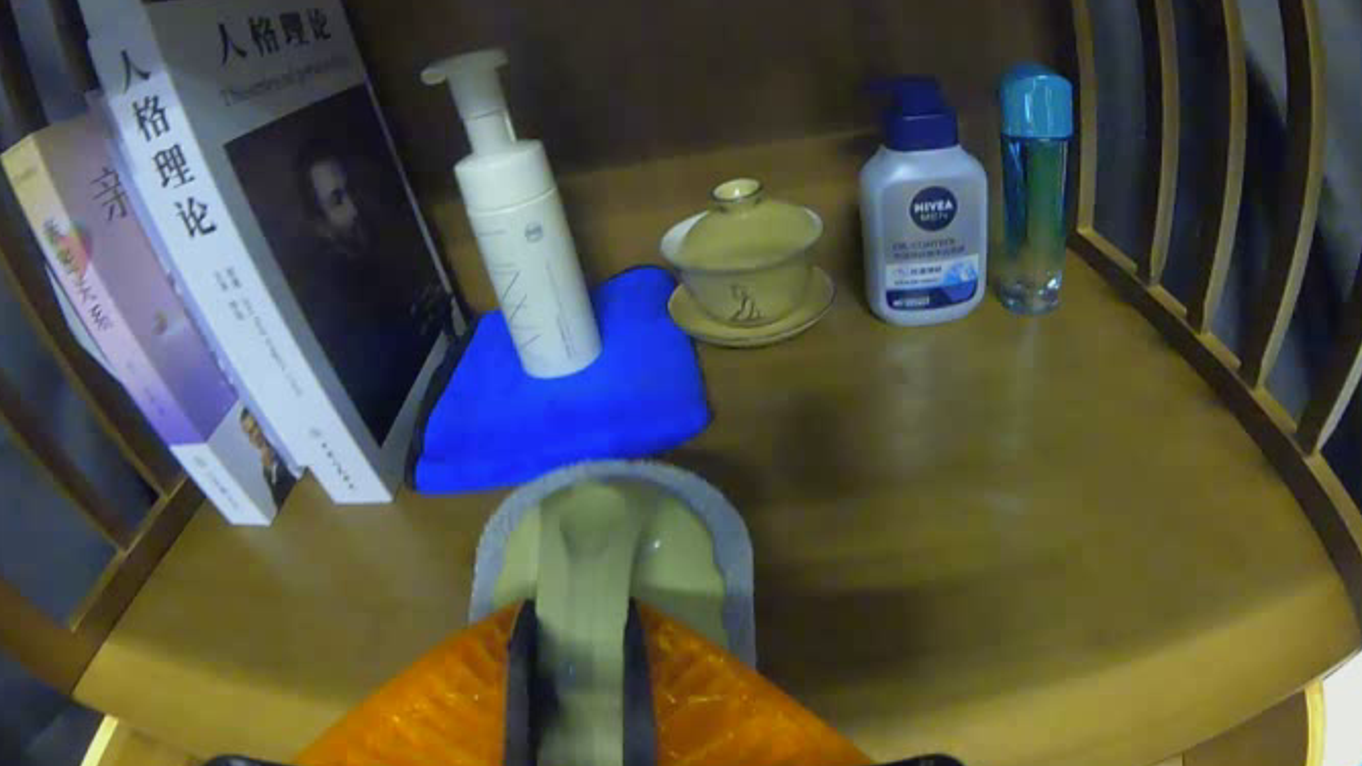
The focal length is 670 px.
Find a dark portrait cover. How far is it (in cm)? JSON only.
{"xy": [290, 219], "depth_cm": 26.2}
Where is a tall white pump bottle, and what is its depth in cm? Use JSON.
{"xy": [525, 225], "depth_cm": 30.0}
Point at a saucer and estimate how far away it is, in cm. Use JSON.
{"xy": [727, 336], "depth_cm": 32.7}
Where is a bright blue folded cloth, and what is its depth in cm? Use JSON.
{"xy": [568, 403], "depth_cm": 29.9}
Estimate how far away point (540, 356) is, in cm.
32.9
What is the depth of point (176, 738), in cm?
18.7
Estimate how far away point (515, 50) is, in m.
0.343
